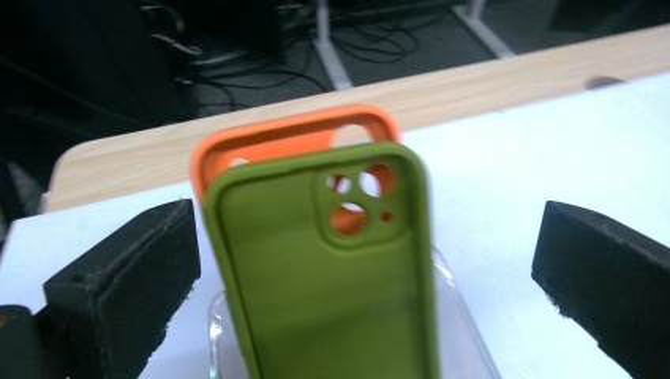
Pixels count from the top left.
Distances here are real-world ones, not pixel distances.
Please determine how far apart pixel column 577, row 71 and pixel column 621, row 103 are. Use a full sentence.
A straight line from pixel column 577, row 71 to pixel column 621, row 103 would be 3.2 inches long.
Could you check if pixel column 446, row 54 is closer to the camera than 100 inches?
Yes
Between pixel column 664, row 112 and pixel column 244, row 30, which is nearer the lens? Use a full sentence.
Between pixel column 244, row 30 and pixel column 664, row 112, the one that comes first in depth is pixel column 664, row 112.
I need to know which of pixel column 473, row 229 and pixel column 215, row 326 is farther from the camera. Use a full sentence.
Of pixel column 473, row 229 and pixel column 215, row 326, the camera is farther from pixel column 473, row 229.
How far off is pixel column 577, row 71 from whoever took this picture? Use a full sentence.
The camera is separated from pixel column 577, row 71 by 14.6 inches.
What distance is there between pixel column 215, row 326 and pixel column 446, row 54? Use a full sentence.
The distance of pixel column 215, row 326 from pixel column 446, row 54 is about 60.3 inches.
how far between pixel column 664, row 112 and pixel column 473, row 229
Use a full sentence.
distance from pixel column 664, row 112 to pixel column 473, row 229 is roughly 8.8 inches
